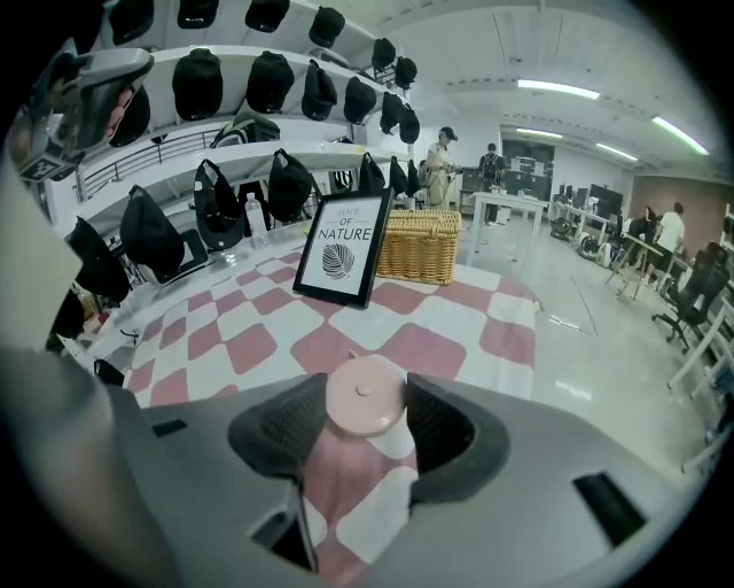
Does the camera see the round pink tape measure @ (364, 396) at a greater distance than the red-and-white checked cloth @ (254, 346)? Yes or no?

No.

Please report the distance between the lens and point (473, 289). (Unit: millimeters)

Around 257 millimeters.

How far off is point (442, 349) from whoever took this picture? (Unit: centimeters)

Around 17.6 centimeters.

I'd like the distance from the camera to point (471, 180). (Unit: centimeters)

Around 329.7 centimeters.

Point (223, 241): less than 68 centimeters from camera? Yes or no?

Yes.

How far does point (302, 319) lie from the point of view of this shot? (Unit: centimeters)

Around 24.2 centimeters.

